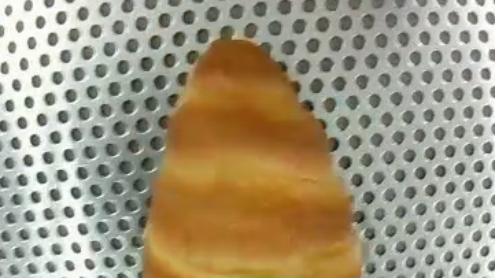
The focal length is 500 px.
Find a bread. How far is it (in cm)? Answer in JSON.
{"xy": [250, 259], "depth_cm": 13.0}
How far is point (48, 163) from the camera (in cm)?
17.3
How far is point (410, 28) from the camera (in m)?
0.162
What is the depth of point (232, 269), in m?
0.130
